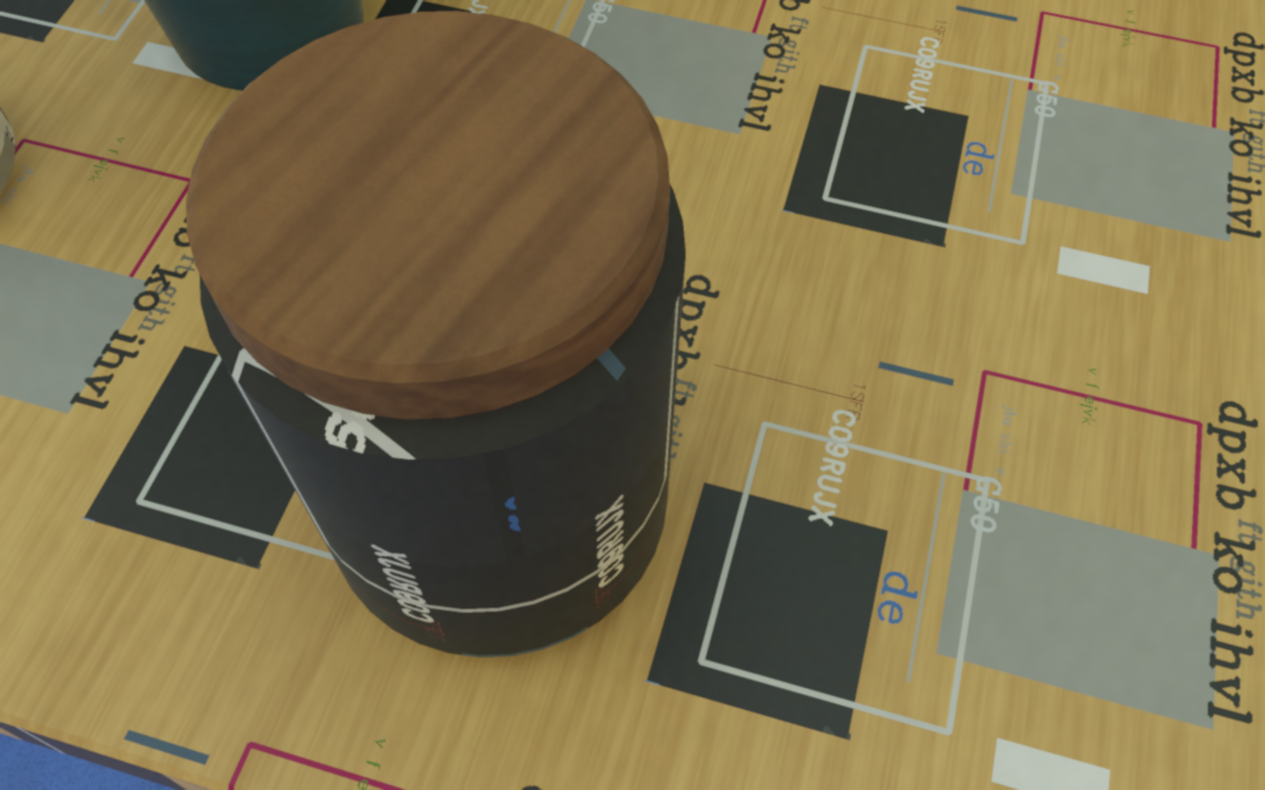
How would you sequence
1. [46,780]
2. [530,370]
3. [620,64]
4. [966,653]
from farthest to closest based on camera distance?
[46,780] > [620,64] > [966,653] > [530,370]

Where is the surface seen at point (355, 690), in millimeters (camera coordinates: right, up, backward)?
(-66, -71, -276)

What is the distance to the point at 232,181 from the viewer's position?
0.189 m

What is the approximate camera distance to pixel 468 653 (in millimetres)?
272

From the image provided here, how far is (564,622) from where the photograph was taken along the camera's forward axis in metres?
0.265

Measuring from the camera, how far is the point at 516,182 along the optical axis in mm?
189

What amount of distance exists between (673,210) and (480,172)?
0.125 ft

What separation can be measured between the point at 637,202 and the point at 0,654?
20.3cm

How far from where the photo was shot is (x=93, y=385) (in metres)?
0.318

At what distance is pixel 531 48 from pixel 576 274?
50 mm

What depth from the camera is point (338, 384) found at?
0.175 metres

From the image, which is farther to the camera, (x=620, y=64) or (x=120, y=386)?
(x=620, y=64)

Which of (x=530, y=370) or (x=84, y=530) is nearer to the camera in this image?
(x=530, y=370)

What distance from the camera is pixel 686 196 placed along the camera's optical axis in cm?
35.4

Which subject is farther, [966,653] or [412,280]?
[966,653]

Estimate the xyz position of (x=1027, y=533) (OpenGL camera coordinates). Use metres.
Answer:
(0.102, -0.036, -0.298)

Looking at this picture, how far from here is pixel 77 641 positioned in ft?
0.924

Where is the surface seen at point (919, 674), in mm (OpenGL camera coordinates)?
(69, -68, -279)

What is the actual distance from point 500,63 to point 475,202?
0.032 meters

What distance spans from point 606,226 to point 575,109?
0.086 ft

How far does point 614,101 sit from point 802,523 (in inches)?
5.47

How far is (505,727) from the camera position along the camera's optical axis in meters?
0.272

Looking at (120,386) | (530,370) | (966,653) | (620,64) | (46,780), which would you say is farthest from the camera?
(46,780)
